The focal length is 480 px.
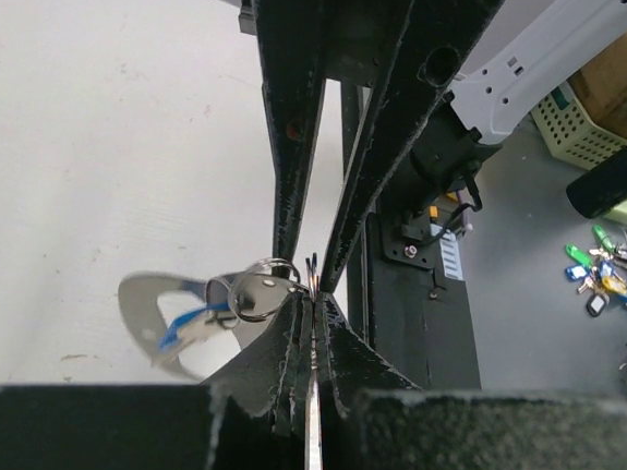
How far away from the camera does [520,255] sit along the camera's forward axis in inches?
25.06

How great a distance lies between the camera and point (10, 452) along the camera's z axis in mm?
30

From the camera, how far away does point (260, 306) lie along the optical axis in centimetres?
15.3

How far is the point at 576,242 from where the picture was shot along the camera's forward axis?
71.1 cm

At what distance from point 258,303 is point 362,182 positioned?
5.2 centimetres

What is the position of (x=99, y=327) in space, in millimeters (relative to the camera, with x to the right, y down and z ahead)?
(-165, 72, 364)

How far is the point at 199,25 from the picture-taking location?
580 millimetres

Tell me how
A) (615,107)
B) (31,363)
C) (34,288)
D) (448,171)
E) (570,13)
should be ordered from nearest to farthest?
1. (31,363)
2. (34,288)
3. (570,13)
4. (448,171)
5. (615,107)

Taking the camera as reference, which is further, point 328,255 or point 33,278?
point 33,278

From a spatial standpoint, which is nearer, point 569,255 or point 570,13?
point 570,13

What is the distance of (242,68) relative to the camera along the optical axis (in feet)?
1.89

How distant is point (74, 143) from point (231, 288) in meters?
0.35

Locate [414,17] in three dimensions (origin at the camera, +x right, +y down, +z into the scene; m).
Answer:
(0.024, -0.050, 0.110)

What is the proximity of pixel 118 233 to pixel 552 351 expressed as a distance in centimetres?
51.0

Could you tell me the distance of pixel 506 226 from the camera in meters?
0.66

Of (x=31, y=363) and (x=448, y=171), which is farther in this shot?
(x=448, y=171)

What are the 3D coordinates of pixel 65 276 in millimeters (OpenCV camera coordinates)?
(-195, 33, 372)

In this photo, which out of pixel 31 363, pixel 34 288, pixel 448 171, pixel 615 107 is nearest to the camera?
pixel 31 363

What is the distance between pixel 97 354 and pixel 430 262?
359mm

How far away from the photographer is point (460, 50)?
0.372 ft

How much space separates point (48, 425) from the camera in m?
0.03

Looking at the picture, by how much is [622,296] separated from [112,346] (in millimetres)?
692

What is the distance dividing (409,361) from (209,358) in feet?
0.66
